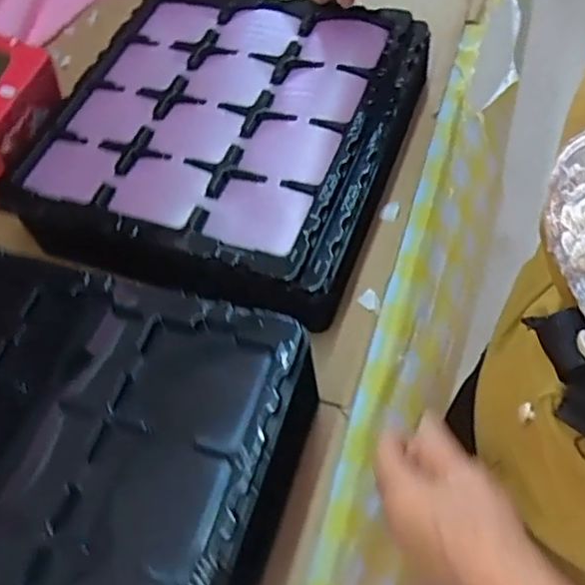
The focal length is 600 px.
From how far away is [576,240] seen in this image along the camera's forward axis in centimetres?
22.5

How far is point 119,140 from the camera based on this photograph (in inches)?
24.84

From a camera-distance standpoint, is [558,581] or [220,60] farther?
[220,60]

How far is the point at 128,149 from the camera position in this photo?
607 millimetres

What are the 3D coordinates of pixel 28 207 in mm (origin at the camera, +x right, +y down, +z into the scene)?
(-270, -87, 608)

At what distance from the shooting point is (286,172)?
581 millimetres

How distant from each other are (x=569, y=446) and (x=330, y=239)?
0.29 metres

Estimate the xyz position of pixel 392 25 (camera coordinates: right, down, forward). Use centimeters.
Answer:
(11.0, -29.3, 65.9)

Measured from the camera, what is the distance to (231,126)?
614 mm

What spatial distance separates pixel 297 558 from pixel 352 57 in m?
0.49

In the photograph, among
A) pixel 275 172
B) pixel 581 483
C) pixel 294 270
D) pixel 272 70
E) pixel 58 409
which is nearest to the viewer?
pixel 581 483

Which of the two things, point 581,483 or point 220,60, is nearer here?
point 581,483

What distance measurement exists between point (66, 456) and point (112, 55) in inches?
19.01

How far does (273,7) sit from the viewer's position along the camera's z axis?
0.70 m

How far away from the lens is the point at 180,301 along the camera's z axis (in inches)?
18.09

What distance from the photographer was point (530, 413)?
31.6 cm

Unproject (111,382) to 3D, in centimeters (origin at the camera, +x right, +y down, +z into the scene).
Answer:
(-13.4, 6.7, 44.4)

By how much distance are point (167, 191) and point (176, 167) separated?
0.094ft

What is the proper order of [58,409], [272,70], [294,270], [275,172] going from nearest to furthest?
[58,409] → [294,270] → [275,172] → [272,70]

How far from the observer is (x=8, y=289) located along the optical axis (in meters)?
0.50

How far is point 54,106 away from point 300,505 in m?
0.48

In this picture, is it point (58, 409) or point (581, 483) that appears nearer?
point (581, 483)

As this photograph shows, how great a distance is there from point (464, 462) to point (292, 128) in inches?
14.93
